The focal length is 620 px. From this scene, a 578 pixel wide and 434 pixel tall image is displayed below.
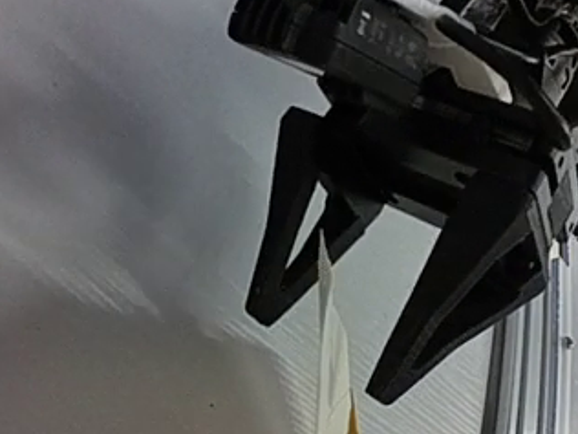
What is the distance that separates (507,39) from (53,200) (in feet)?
0.600

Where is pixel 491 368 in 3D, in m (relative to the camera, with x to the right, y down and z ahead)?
(0.137, 0.105, 0.404)

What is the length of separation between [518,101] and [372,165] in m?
0.068

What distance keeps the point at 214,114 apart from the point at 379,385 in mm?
167

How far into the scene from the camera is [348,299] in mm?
327

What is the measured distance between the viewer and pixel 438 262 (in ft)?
0.625

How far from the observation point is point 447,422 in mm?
352

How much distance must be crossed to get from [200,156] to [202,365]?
0.098 m

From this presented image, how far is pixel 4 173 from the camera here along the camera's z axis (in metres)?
0.218

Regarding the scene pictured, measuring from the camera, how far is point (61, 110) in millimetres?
244

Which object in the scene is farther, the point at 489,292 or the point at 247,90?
the point at 247,90

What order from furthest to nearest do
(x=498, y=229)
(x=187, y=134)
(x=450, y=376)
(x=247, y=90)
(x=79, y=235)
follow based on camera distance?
(x=450, y=376) > (x=247, y=90) > (x=187, y=134) > (x=79, y=235) > (x=498, y=229)

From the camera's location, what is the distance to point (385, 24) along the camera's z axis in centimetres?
15.3

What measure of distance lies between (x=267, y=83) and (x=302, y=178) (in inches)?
5.12

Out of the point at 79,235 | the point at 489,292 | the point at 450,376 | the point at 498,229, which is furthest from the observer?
the point at 450,376

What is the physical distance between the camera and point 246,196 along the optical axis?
11.85 inches

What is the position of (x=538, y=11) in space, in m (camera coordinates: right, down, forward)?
(0.095, -0.078, 0.217)

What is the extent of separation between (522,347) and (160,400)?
29.4 centimetres

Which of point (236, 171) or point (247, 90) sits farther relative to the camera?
point (247, 90)

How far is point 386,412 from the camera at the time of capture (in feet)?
1.040

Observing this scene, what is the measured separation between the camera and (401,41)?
0.160m

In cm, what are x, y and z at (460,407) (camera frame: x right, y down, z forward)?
(10.5, 11.9, 36.5)

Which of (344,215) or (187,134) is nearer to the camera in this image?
(344,215)
